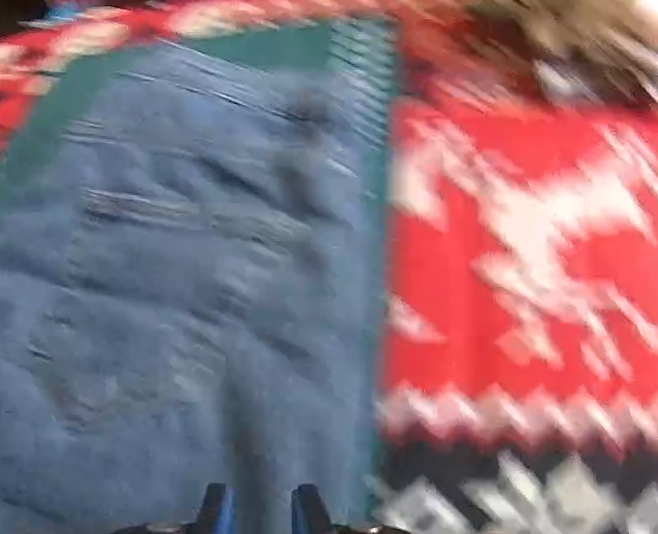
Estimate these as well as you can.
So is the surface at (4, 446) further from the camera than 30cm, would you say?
no
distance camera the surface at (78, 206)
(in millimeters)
around 323mm
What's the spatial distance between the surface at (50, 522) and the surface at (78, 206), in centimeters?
around 17.6cm
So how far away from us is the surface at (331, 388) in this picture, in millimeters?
around 241mm
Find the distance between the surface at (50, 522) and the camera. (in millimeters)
around 218mm
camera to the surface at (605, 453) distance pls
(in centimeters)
around 21.9cm
